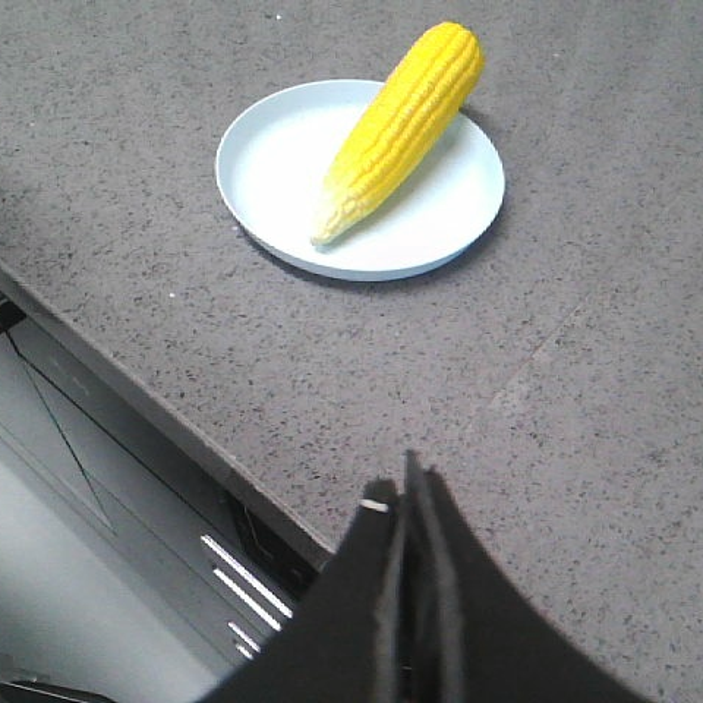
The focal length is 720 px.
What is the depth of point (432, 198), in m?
0.477
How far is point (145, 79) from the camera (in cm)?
53.0
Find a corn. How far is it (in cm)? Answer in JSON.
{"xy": [426, 87], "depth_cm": 45.6}
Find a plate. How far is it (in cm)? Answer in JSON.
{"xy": [277, 150], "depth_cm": 49.0}
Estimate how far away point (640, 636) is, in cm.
32.1
